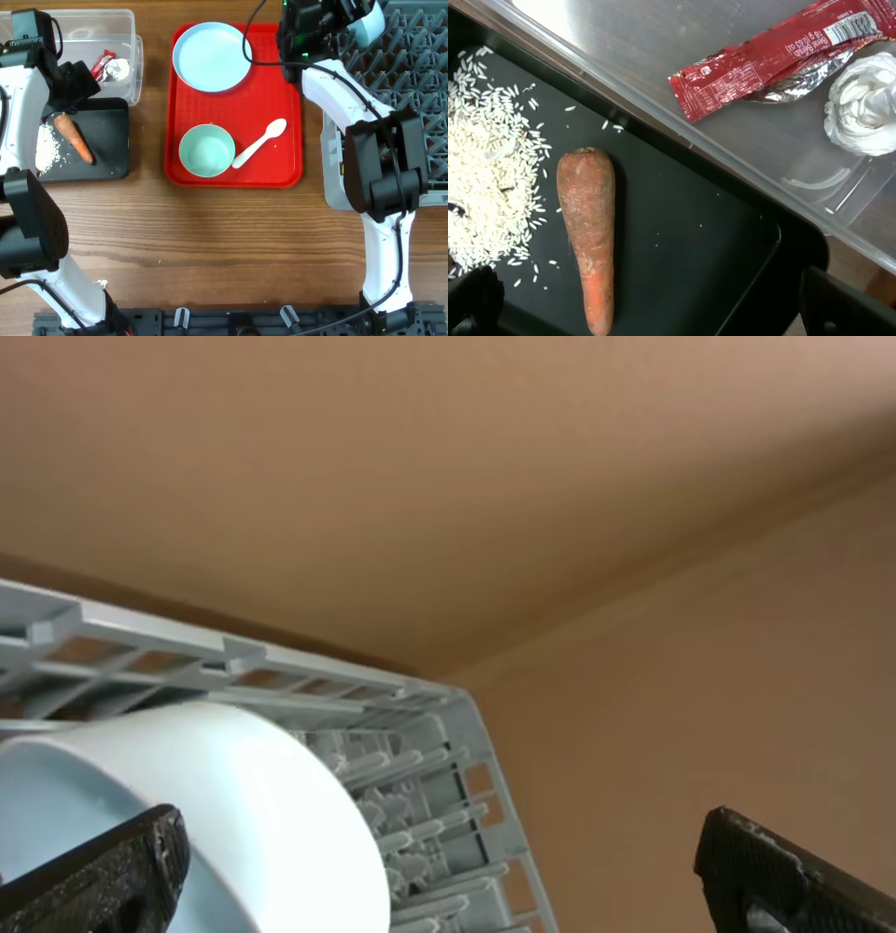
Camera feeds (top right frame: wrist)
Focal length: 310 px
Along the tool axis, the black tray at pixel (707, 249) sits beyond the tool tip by 9.9 centimeters.
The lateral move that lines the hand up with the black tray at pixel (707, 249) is 4.0 centimeters right.
